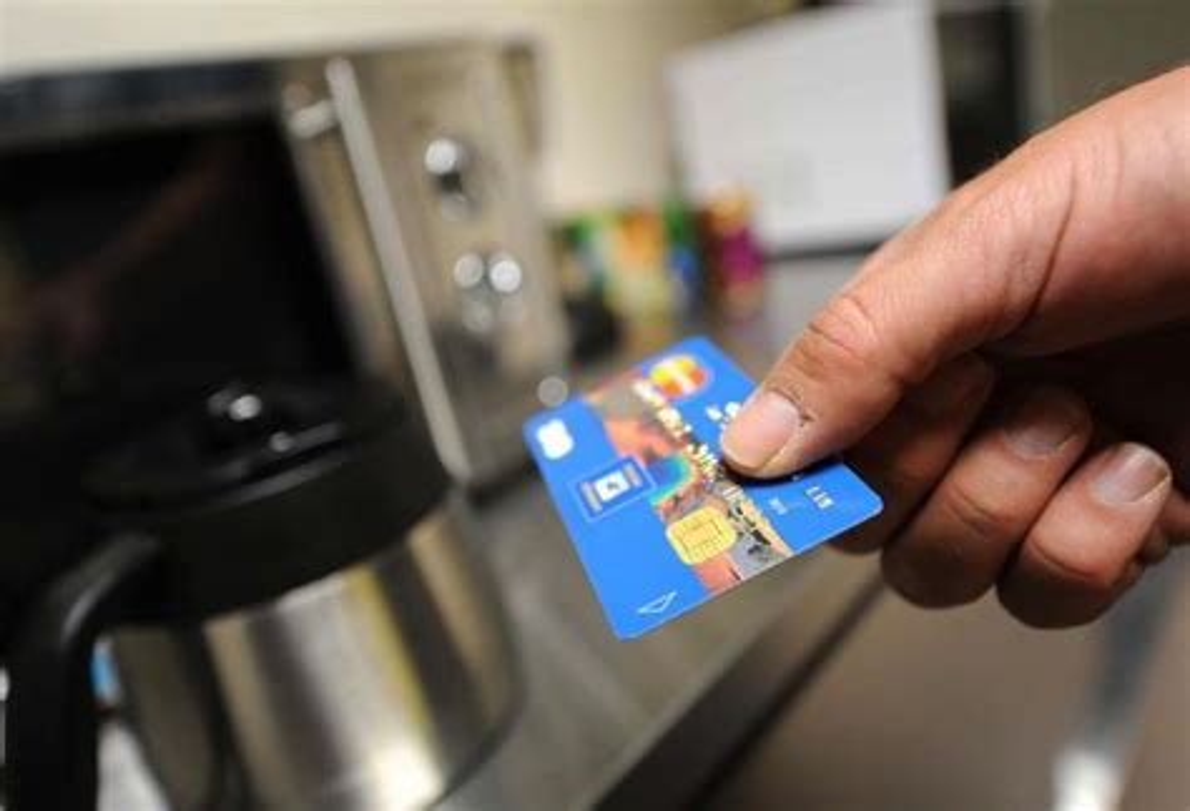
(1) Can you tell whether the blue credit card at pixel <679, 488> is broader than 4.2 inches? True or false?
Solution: False
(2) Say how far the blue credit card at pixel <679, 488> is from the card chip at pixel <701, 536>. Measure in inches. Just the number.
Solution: 0.7
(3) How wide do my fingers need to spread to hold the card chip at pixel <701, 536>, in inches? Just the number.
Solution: 0.4
